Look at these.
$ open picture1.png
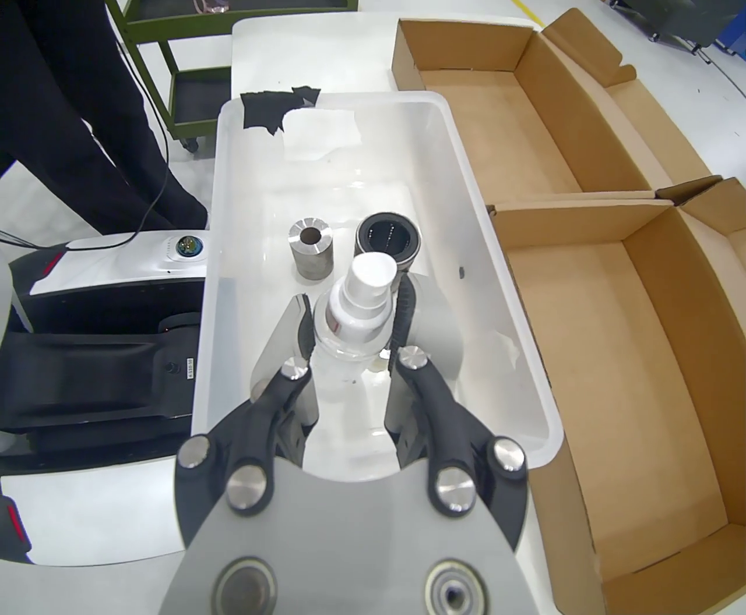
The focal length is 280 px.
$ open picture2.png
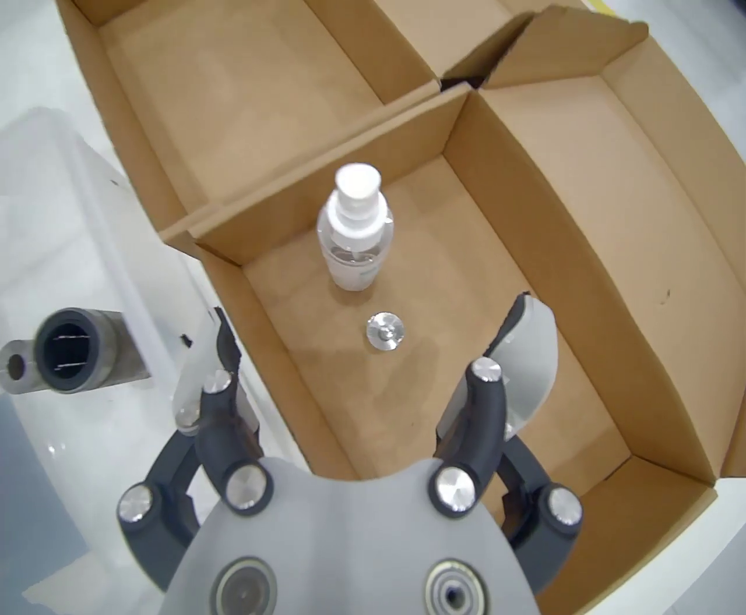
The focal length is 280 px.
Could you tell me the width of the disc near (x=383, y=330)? It measures about 3.1 centimeters.
